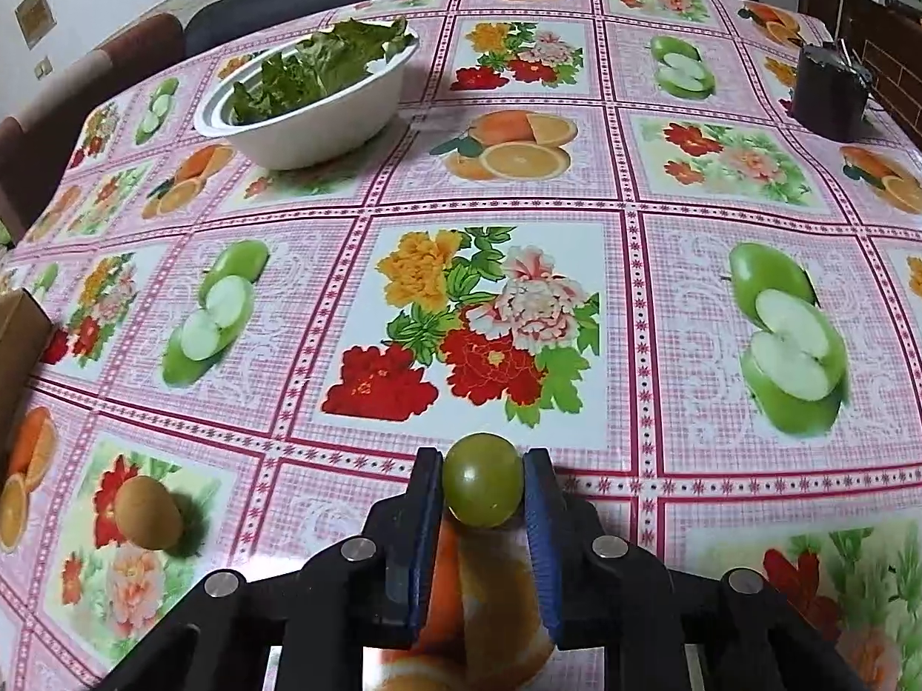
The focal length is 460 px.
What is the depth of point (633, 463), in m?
0.127
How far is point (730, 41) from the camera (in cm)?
27.9
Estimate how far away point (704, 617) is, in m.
0.062
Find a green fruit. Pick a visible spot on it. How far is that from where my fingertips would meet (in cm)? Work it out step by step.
Where the fingertips would meet: at (482, 470), depth: about 12.9 cm
Green fruit: at (482, 485), depth: about 11.2 cm
Ahead = object depth - fingertip depth = 11.2 - 12.9 = -1.7 cm
Right of the fingertips: about 0.0 cm
Down from the fingertips: about -0.1 cm
Total distance = sqrt(ahead^2 + right^2 + down^2) = sqrt((-1.7)^2 + 0.0^2 + (-0.1)^2) = 1.7 cm
